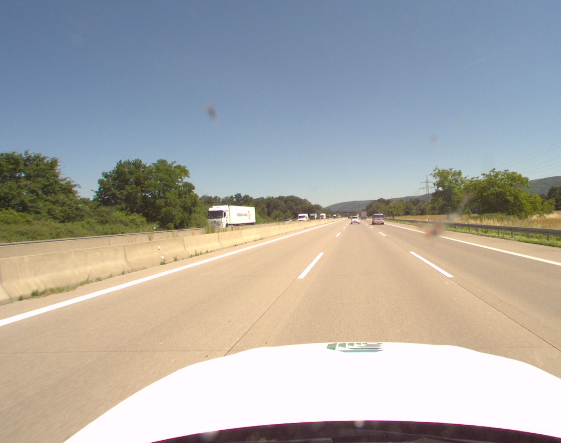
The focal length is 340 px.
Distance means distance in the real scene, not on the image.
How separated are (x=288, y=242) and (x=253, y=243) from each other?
2073 millimetres

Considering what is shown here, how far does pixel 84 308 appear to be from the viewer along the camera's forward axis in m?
6.93

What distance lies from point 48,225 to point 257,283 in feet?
137

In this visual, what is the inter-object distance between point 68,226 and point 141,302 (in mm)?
42735

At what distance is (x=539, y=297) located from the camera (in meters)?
5.27

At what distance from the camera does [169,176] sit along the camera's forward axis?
214ft

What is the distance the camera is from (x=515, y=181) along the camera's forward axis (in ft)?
151

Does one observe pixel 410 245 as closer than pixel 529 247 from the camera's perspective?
No

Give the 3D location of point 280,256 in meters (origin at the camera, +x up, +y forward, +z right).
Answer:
(-1.34, 13.62, 0.13)

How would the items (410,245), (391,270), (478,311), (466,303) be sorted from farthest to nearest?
1. (410,245)
2. (391,270)
3. (466,303)
4. (478,311)

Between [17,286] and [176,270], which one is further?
[176,270]

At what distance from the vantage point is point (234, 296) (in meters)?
7.02

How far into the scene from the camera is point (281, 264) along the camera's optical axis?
11.3 meters

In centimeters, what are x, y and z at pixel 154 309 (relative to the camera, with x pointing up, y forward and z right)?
(-146, 640, -201)

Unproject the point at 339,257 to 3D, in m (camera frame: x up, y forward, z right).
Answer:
(-1.31, 12.45, 2.27)

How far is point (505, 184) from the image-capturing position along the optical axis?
48.2 metres

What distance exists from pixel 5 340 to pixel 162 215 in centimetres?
5642

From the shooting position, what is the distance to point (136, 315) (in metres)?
6.14

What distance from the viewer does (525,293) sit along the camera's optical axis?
567cm

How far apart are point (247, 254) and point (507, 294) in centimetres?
1058

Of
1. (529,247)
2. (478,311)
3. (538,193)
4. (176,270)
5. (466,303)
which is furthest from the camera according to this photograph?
(538,193)

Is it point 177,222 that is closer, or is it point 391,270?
point 391,270

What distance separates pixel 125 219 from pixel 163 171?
10701 millimetres
